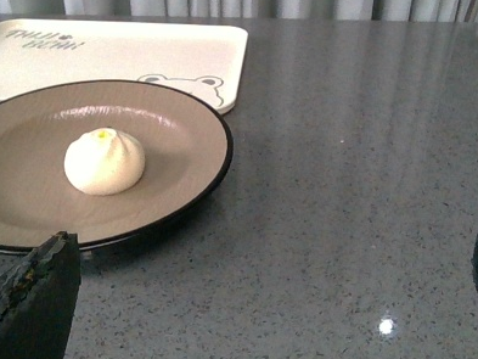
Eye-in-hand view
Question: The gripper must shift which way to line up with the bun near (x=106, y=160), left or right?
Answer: left

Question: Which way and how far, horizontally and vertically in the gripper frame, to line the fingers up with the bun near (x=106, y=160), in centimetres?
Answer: 9.2 to the left, then 11.0 down

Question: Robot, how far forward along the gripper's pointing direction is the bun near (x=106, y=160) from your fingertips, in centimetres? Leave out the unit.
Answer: 20.5

